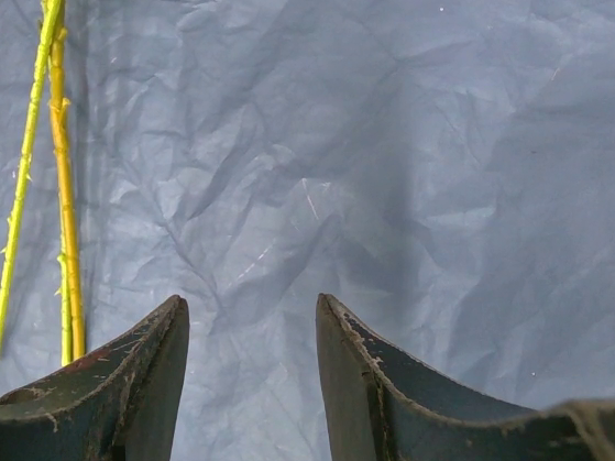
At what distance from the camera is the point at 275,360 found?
209 mm

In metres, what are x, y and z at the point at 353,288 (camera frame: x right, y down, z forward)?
(0.018, 0.024, 0.197)

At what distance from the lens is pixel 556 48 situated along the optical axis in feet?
0.594

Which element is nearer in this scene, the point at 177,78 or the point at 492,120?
the point at 492,120

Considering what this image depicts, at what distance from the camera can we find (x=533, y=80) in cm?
18.2

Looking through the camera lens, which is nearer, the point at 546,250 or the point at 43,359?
the point at 546,250

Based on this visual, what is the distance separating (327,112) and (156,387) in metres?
0.139

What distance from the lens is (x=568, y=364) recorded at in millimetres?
169

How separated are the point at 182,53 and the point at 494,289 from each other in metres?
0.172

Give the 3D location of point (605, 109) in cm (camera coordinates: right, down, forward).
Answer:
(10.3, -4.2, 17.5)

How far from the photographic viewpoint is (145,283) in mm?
233

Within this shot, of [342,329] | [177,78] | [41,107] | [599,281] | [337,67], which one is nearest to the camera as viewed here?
[342,329]

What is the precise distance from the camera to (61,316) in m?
0.248

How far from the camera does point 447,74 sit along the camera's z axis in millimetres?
189

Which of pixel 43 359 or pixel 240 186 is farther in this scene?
pixel 43 359

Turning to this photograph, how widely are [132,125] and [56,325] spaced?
0.385 ft

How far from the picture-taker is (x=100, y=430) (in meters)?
0.064

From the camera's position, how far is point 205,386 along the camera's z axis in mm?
223

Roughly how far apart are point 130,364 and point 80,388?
13mm

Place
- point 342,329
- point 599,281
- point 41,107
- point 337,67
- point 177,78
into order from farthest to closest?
1. point 41,107
2. point 177,78
3. point 337,67
4. point 599,281
5. point 342,329

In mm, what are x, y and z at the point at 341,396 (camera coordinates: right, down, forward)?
(7, 37, 107)

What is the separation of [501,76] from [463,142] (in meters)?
0.027

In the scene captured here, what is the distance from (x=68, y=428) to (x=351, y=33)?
0.613 ft
